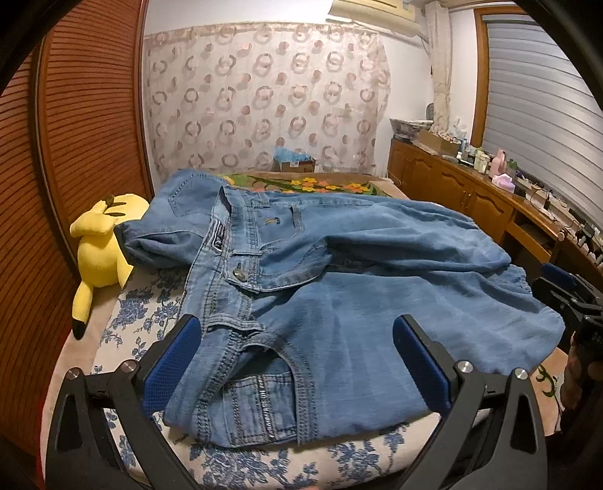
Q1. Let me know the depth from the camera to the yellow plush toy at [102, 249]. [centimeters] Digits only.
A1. 42.3

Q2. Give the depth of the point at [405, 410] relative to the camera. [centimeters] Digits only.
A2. 14.0

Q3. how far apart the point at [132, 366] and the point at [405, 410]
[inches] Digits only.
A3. 7.4

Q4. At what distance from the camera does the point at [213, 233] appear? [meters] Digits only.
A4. 0.284

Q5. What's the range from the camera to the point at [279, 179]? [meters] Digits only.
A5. 1.351

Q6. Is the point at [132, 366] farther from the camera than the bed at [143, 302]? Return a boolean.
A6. False

